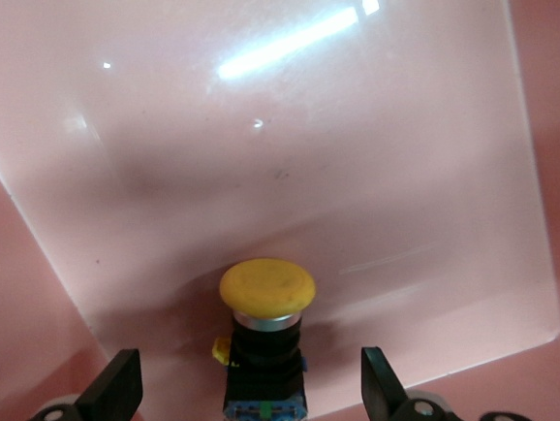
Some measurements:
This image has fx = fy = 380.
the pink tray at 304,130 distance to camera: 0.159 m
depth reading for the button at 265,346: 0.155 m
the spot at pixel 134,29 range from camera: 0.146 m
